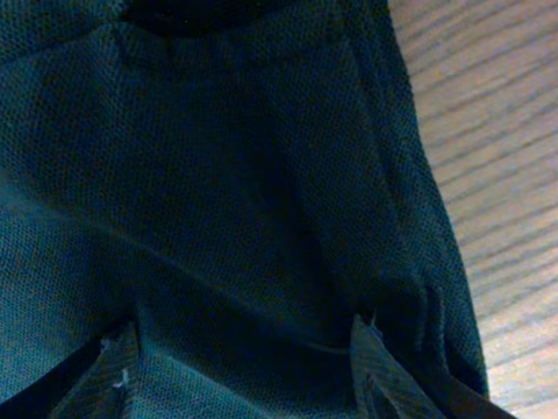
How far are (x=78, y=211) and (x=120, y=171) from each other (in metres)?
0.014

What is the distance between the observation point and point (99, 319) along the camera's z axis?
0.090 metres

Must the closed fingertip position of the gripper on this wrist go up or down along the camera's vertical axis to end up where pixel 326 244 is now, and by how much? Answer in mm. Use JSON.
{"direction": "up", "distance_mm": 26}

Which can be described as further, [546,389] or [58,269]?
[546,389]

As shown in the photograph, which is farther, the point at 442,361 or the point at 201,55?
the point at 442,361

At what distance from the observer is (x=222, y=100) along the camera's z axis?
80 millimetres

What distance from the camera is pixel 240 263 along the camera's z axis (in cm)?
8.9

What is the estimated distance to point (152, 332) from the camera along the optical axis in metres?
0.091

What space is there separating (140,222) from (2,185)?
3.1 cm

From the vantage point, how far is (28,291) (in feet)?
0.281

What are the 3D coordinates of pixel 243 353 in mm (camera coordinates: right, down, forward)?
(-9, 36, 95)

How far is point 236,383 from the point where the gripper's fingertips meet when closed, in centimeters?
1.0

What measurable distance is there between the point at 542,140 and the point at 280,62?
0.205 ft

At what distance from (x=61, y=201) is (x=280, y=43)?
0.059 m

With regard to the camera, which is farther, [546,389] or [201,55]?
[546,389]

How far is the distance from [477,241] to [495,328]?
0.085 feet

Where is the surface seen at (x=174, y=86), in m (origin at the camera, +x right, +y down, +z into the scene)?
(-0.022, -0.026, 0.078)

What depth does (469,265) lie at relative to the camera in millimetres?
99

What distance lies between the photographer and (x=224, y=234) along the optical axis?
87 mm

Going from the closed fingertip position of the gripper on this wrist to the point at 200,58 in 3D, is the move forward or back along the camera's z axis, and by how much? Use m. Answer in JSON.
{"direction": "back", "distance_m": 0.017}

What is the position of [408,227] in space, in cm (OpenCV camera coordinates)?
(2.9, 0.4, 9.0)

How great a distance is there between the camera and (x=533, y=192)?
9.5cm

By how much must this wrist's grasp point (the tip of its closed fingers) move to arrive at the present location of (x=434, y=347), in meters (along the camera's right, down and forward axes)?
(0.048, 0.000, 0.003)

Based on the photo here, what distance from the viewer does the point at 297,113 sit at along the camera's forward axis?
82 mm

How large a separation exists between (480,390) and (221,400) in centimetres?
6.7
